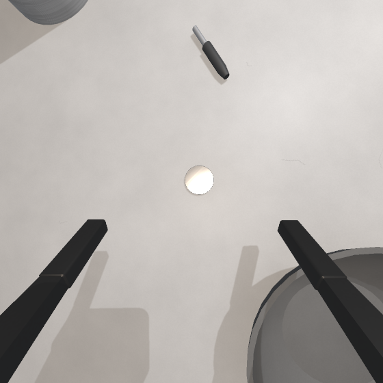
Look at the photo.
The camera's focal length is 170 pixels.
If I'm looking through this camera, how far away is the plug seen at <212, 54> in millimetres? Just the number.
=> 126
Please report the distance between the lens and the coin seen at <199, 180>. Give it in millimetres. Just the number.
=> 129
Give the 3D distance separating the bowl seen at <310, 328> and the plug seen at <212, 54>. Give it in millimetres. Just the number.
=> 200
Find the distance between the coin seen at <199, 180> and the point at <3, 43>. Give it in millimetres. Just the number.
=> 217
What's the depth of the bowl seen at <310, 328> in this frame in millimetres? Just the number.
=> 114
